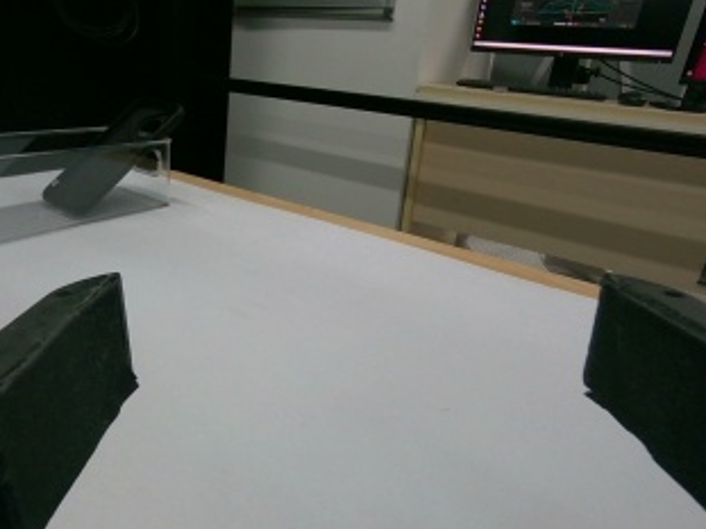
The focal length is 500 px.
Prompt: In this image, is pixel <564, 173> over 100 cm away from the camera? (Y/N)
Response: Y.

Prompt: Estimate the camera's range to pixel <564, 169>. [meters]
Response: 1.400 m.

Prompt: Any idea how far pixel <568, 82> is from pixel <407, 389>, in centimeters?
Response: 181.7 cm.

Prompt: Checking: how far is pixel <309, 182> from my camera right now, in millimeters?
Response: 1782 mm.

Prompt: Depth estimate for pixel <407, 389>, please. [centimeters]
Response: 27.6 cm.

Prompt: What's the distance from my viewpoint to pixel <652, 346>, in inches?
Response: 3.1 in.

